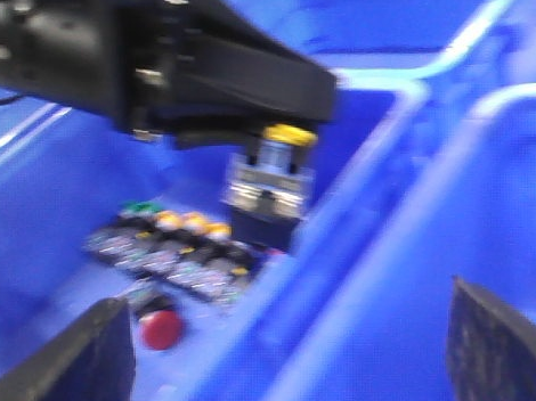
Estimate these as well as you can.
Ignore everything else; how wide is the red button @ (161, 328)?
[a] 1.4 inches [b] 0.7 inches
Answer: [a] 1.4 inches
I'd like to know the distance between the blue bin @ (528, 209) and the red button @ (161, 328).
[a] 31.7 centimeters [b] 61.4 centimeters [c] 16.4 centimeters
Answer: [a] 31.7 centimeters
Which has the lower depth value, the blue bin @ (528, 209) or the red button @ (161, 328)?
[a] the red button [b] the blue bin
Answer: [b] the blue bin
